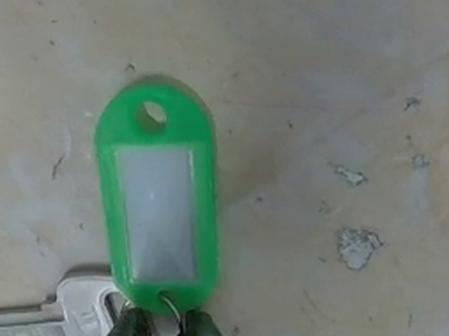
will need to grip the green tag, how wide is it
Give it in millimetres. ~22 millimetres.
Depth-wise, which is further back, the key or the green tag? The key.
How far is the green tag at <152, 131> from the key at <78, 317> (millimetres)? ~51 millimetres.
